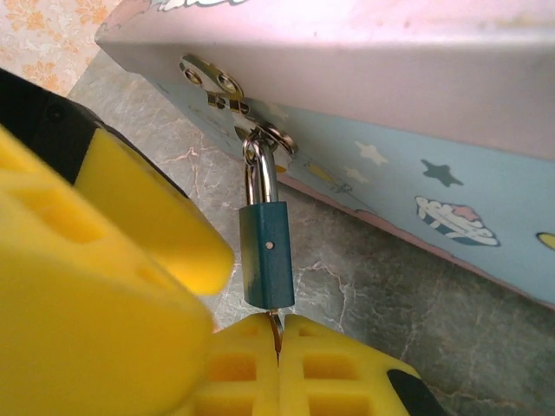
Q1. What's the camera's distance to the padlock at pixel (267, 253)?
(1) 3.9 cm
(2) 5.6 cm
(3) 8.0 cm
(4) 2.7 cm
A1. 3

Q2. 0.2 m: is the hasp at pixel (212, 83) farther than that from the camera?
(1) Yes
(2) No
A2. 2

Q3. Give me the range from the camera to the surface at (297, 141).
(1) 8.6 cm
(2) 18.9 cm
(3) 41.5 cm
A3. 1

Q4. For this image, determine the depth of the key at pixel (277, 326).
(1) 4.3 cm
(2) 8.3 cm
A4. 2

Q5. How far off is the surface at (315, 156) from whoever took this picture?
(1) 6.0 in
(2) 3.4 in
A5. 2

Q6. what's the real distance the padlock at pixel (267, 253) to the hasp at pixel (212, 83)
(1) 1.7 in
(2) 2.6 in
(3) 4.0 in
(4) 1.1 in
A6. 1

